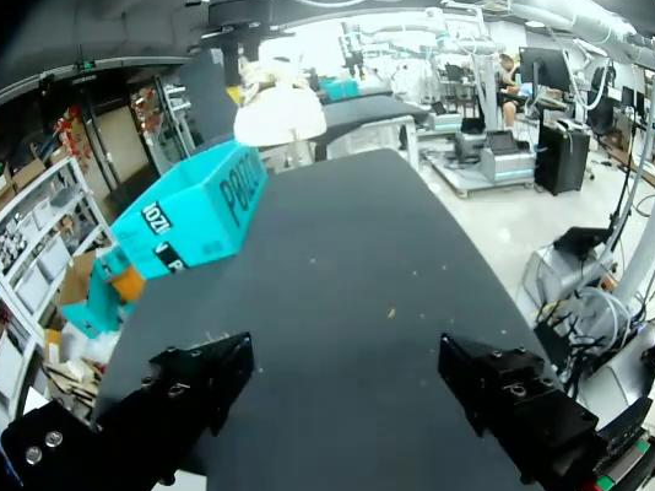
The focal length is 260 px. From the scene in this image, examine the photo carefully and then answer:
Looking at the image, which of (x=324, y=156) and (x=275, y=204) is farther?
(x=324, y=156)

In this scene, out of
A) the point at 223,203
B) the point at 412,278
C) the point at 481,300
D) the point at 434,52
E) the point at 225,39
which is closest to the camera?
the point at 225,39

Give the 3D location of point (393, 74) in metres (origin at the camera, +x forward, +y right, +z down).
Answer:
(3.605, 1.061, -2.905)

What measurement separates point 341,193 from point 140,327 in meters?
0.52

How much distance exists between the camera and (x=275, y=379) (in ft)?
0.87

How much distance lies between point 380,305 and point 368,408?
13.3cm

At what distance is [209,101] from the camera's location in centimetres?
150.8

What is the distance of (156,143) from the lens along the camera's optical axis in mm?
2699

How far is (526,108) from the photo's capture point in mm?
1512

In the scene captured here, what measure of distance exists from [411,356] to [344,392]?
8.1cm

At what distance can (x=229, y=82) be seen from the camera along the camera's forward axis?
0.27 metres

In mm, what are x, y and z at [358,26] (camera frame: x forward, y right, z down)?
(1061, 149, -1227)

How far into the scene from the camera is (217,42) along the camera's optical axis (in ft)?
0.68

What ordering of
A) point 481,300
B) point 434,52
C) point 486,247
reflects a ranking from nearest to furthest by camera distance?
point 481,300
point 486,247
point 434,52

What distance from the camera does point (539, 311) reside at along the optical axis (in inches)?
31.03

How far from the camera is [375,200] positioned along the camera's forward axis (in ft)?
1.71

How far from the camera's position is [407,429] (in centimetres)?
18.8

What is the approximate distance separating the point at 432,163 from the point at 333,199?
6.579ft

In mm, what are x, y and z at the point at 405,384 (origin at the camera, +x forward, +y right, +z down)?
(226, 76, 140)

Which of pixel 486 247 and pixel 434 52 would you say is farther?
pixel 434 52

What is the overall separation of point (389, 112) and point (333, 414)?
1.51m

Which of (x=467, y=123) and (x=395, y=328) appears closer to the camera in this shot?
(x=395, y=328)

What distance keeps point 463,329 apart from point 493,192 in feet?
6.23
